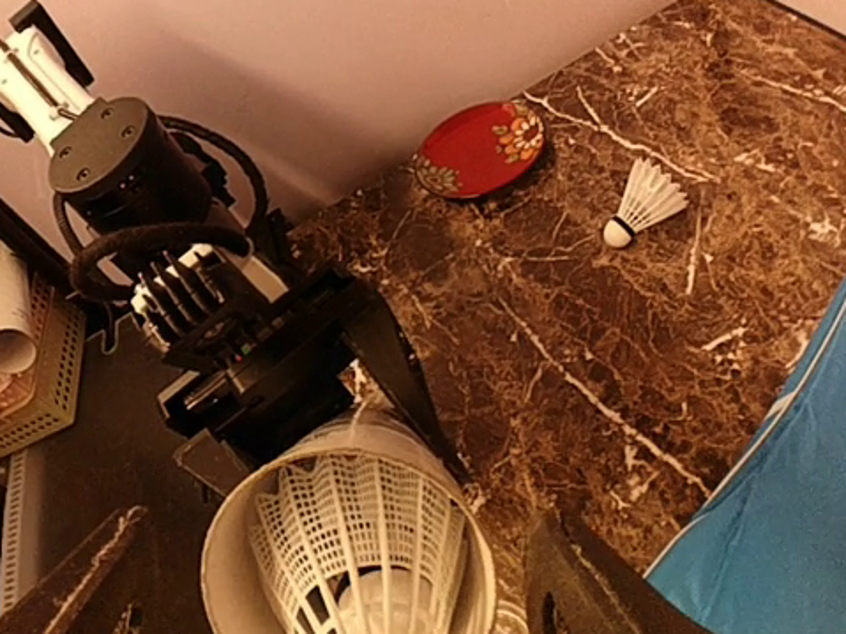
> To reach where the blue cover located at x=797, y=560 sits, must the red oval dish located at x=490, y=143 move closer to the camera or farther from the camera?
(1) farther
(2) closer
2
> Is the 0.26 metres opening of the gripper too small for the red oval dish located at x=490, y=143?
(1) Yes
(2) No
2
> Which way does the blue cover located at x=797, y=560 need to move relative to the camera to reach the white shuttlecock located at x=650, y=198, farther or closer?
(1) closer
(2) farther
2
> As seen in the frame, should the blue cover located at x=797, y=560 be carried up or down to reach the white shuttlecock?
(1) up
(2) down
1
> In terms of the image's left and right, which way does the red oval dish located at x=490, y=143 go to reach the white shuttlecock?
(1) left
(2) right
2
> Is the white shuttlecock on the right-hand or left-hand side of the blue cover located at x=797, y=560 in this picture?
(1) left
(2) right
1
